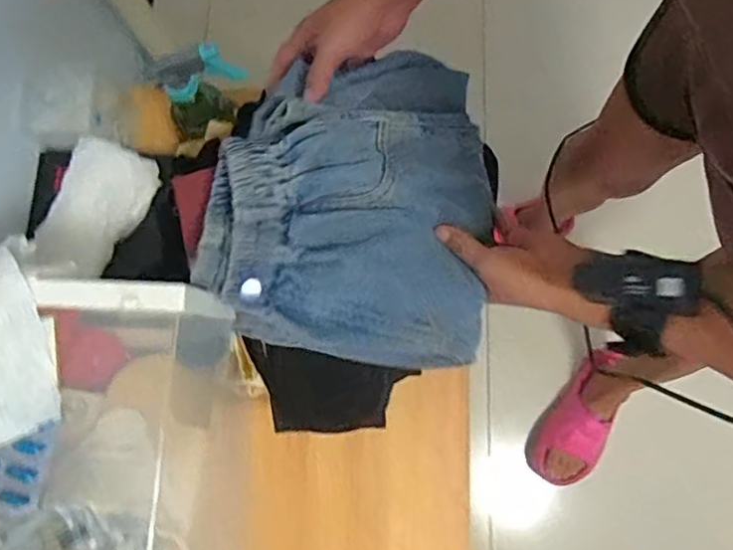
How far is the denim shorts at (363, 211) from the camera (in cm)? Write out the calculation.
Endpoints: (399, 51), (399, 369)
True size: about 26.6 cm
Apparent size = 369 - 51 = 318 px
Focal length: about 630 px
Distance = focal length * true size / apparent size = 630 * 26.6 / 318 = 52.7 cm
